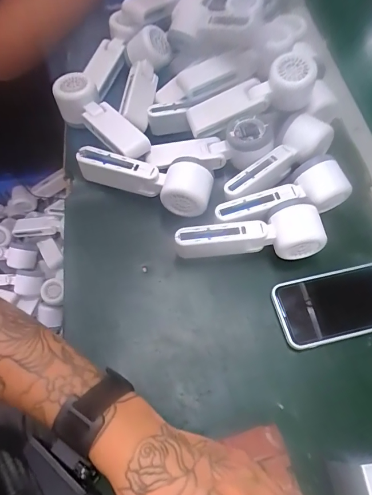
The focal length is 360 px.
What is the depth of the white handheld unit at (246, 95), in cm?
45.7
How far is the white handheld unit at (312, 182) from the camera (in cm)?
42.5
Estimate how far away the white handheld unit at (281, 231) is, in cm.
40.5
